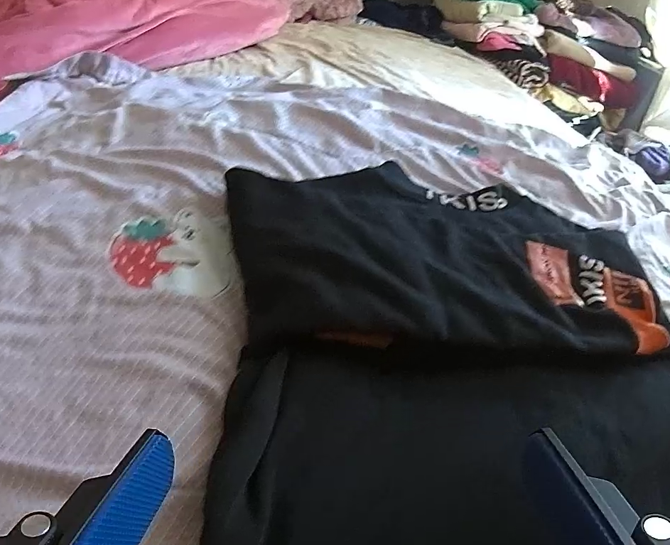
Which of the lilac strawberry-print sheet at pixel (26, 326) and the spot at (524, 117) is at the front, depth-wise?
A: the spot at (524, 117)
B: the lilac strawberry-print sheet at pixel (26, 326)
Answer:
B
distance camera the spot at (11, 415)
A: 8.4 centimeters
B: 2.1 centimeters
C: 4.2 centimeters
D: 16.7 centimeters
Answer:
D
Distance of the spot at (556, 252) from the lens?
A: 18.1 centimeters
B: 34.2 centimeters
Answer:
B
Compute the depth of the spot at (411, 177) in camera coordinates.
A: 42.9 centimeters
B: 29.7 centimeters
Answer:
A
